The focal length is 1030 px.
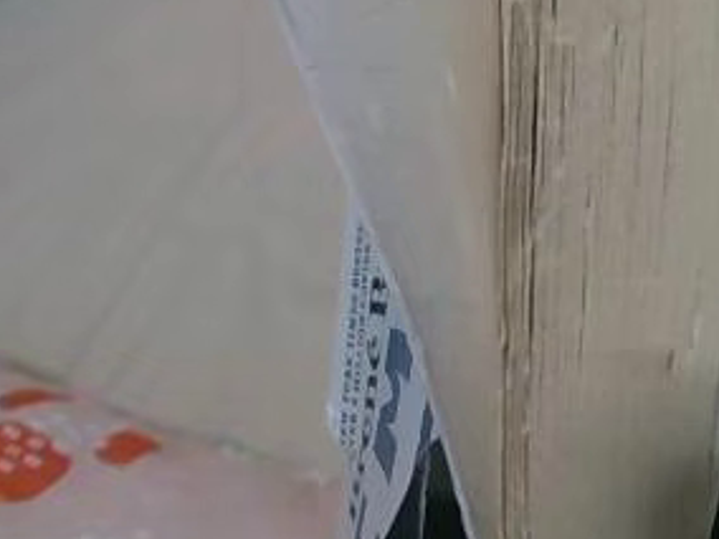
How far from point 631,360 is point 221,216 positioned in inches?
21.76

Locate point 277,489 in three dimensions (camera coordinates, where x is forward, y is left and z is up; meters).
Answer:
(0.341, 0.026, -0.073)

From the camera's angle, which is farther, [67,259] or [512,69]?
[67,259]

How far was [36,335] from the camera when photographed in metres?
0.632

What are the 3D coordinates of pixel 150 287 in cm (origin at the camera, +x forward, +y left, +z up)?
(60.6, 11.8, -1.1)

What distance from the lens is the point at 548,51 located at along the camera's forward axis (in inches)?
2.76

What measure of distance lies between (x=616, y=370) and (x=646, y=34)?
2.3 cm

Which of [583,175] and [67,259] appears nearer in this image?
[583,175]

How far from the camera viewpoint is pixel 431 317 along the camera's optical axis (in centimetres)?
7.3

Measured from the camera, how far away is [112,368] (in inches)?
22.67

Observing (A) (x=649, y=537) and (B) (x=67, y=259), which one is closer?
(A) (x=649, y=537)

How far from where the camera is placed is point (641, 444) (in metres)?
0.069

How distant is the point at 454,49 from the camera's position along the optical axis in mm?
74

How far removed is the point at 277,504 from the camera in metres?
0.331

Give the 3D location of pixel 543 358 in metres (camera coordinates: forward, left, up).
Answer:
(0.070, -0.013, -0.006)

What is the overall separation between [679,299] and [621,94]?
0.015 m

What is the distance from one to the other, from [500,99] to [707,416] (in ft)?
0.088

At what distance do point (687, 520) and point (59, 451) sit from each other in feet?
1.136

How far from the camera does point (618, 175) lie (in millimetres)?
70

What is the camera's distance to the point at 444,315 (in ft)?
0.238
